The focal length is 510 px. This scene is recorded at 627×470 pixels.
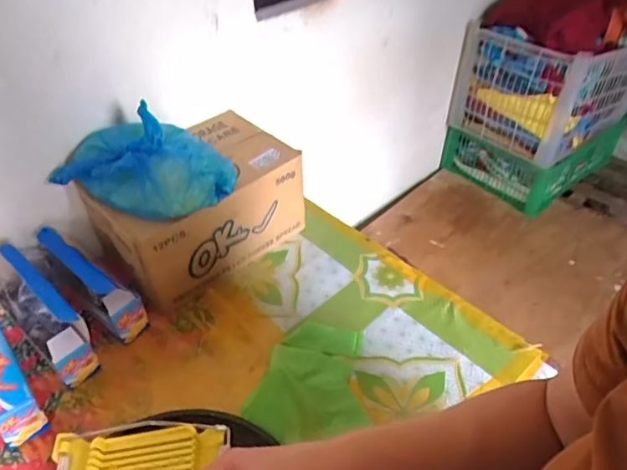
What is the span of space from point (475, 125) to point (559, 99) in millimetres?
239

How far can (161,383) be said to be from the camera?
659mm

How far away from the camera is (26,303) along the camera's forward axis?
0.632 meters

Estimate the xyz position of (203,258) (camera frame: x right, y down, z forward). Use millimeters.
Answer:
(-159, 34, 731)

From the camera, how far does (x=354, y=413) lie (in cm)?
62.9

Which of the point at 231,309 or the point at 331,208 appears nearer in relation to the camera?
the point at 231,309

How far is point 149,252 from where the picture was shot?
0.659m

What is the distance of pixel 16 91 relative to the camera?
624 mm

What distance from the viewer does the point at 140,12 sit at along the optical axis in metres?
0.711

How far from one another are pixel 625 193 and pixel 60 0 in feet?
5.547

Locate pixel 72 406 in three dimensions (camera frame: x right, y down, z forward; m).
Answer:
(-0.300, 0.213, 0.633)

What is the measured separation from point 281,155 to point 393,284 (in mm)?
264

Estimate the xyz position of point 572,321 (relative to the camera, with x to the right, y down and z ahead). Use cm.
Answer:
(58.0, 19.4, 113.8)

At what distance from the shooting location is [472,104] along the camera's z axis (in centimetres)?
160.1

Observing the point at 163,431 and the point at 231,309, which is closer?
the point at 163,431

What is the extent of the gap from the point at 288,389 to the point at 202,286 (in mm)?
222

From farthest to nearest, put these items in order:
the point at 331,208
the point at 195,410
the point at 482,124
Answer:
the point at 331,208
the point at 482,124
the point at 195,410

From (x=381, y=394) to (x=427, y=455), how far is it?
0.228 metres

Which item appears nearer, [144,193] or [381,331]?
[144,193]

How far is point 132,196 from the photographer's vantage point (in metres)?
0.654

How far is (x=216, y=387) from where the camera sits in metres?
0.651

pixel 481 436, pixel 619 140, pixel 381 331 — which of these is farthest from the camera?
pixel 619 140

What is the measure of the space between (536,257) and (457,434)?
3.277 feet
